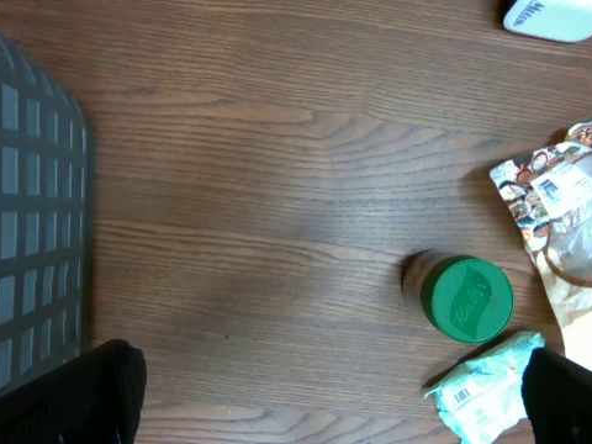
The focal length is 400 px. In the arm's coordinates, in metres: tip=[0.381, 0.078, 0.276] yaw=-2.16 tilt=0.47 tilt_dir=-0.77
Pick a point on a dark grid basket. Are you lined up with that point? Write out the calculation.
Dark grid basket: at (12, 147)
Going straight down, the gripper lands at: (302, 261)
Gap right in the picture ~ -0.163 m
Gap up in the picture ~ 0.075 m
Picture right, in the arm's axes = (cos(yaw), sin(yaw)) = (cos(-2.16), sin(-2.16)) = (-0.556, -0.831)
Picture up, in the arm's axes = (-sin(yaw), cos(yaw)) = (0.831, -0.556)
Move = gap right * picture right + gap up * picture up = -0.163 * (-0.556, -0.831) + 0.075 * (0.831, -0.556) = (0.153, 0.094) m
Target = tip + move = (0.381, 0.078) + (0.153, 0.094) = (0.534, 0.172) m
Distance to move = sqrt(0.153**2 + 0.094**2) = 0.180 m
Lined up (within 0.02 m)? 0.180 >= 0.02, so no
